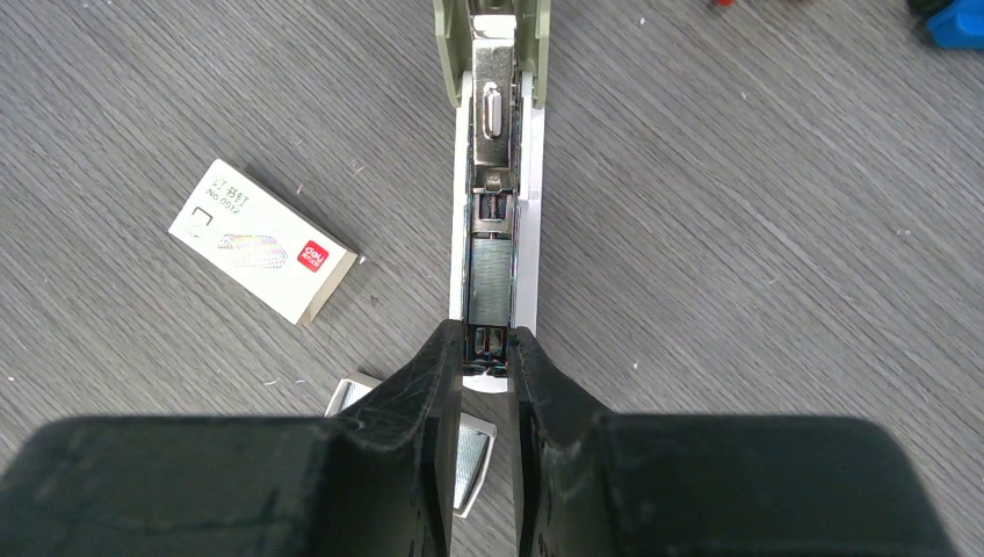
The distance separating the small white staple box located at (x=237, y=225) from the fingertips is 92 millimetres.
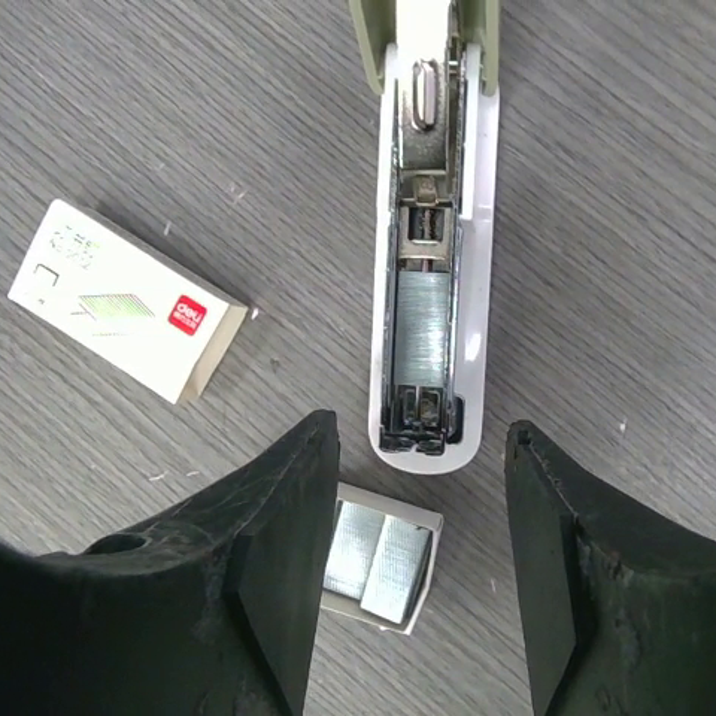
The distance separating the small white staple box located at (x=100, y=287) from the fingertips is 92 millimetres.
